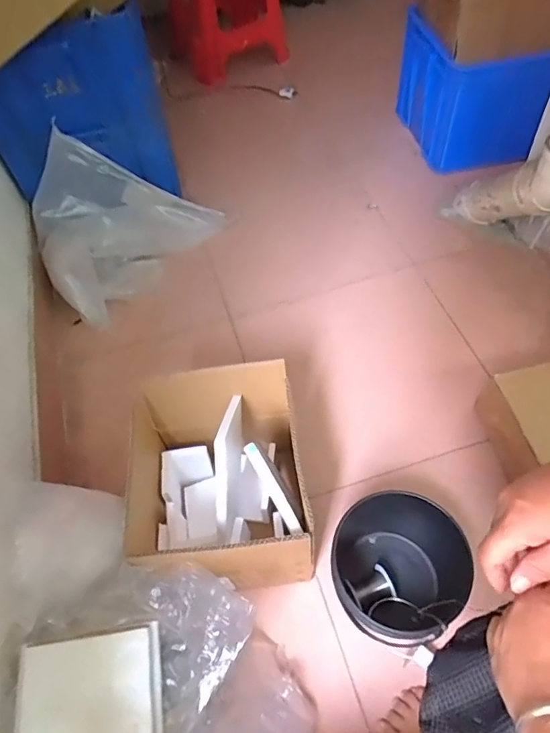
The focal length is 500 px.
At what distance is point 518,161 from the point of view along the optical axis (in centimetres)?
127.2

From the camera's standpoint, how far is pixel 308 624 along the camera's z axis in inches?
34.10

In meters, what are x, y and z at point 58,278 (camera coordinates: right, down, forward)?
(-0.508, -0.207, 1.164)

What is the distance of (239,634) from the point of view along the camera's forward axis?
62.2cm

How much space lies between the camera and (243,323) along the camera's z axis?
125.4cm

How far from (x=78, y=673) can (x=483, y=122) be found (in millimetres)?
1344

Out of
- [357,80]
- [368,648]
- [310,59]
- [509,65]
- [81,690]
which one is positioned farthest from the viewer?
[310,59]

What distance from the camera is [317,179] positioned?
139.8cm

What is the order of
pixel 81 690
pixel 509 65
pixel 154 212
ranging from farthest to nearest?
pixel 154 212
pixel 509 65
pixel 81 690

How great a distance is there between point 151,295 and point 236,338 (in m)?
0.23

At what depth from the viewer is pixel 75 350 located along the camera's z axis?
120.8cm

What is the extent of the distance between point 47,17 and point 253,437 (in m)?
0.87

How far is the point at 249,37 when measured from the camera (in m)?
1.58

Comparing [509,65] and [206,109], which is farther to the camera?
[206,109]

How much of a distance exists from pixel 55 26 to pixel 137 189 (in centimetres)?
35.8

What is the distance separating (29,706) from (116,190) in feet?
3.46

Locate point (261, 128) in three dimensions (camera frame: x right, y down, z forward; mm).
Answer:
(-42, -730, 1520)

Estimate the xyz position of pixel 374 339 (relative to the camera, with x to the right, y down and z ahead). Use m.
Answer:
(0.232, -0.063, 1.157)

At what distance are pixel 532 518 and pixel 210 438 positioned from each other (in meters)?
0.66

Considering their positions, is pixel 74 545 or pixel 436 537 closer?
pixel 74 545

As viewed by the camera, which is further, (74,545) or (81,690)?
(74,545)

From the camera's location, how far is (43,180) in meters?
1.21

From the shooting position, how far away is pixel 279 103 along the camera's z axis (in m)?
1.57
